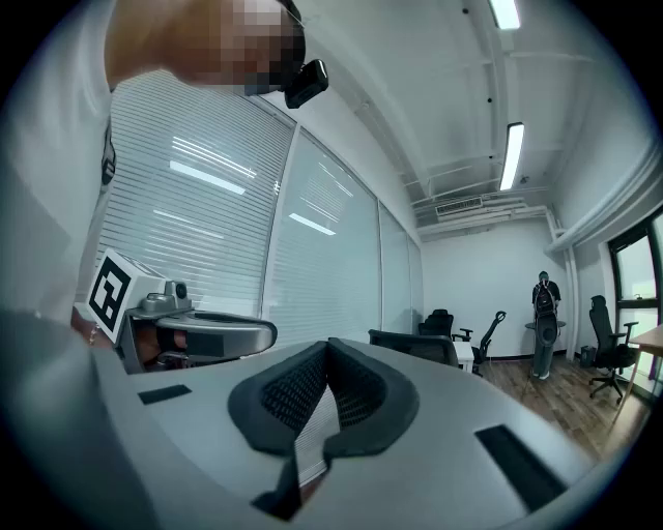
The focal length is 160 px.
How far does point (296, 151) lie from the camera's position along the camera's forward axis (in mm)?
898

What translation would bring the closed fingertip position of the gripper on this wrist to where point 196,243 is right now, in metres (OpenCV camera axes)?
(-0.526, -0.128, 0.389)

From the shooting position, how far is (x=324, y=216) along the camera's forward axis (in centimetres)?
102.8

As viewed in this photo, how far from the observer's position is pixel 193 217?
48.7cm

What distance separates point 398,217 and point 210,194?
236.9 cm

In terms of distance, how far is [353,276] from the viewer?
119.3 cm

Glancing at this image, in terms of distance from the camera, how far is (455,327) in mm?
2699

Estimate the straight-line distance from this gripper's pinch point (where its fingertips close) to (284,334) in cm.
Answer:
71.2

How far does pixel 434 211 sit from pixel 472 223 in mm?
940

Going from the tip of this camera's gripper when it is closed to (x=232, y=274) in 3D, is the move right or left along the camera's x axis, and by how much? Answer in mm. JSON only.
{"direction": "left", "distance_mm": 416}

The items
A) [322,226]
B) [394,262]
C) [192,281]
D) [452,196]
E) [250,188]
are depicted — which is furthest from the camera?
[452,196]

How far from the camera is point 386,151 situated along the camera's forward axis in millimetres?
2350

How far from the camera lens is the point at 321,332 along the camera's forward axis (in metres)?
0.88

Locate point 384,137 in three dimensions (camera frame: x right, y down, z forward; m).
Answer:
(0.855, -2.065, 2.089)

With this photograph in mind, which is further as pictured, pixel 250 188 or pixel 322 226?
pixel 322 226

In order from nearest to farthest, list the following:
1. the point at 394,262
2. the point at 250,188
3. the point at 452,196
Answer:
the point at 250,188 → the point at 394,262 → the point at 452,196

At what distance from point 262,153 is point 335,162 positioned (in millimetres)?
690

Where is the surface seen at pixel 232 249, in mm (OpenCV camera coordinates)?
(-428, -55, 602)

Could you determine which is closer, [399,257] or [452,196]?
[399,257]

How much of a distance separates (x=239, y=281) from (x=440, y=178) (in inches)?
147.77

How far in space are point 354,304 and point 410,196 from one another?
3.23 m

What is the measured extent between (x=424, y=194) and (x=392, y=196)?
150.3 centimetres

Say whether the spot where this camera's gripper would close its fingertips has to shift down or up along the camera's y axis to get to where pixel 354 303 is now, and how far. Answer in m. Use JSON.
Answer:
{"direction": "down", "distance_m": 0.261}

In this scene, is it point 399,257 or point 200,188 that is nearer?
point 200,188

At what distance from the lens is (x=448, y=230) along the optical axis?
10.069 ft

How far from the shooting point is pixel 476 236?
2.88 m

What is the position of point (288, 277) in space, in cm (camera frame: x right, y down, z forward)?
(-22.4, 7.7, 77.4)
